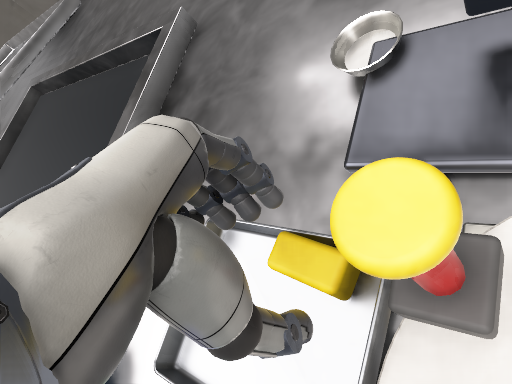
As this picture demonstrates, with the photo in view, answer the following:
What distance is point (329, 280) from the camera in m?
0.206

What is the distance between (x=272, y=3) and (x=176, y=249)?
1.373ft

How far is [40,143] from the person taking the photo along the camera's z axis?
2.380ft

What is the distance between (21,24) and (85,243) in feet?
18.230

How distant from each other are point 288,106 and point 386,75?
0.320 ft

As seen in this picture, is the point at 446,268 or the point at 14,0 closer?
the point at 446,268

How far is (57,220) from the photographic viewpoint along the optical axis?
0.076 meters

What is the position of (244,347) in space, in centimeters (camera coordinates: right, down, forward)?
(-0.4, 5.3, 11.8)

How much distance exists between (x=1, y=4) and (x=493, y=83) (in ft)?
18.156

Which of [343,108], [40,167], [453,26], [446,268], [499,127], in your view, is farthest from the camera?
[40,167]

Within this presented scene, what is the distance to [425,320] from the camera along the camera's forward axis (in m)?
0.125

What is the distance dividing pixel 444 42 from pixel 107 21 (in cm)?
82.1

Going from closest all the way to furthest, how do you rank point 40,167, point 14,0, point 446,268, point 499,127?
point 446,268 → point 499,127 → point 40,167 → point 14,0

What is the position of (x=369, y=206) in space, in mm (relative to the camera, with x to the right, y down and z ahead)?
(27, 3, 83)

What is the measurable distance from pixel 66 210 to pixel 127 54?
618mm

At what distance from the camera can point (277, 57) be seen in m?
0.380

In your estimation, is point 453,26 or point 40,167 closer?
point 453,26

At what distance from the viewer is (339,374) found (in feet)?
0.686

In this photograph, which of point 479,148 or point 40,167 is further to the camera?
point 40,167

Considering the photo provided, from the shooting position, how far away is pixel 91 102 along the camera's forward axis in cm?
64.5

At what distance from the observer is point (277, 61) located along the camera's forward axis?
0.377m

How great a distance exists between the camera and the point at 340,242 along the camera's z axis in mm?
85

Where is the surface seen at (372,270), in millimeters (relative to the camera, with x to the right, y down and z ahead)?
(26, 18, 78)
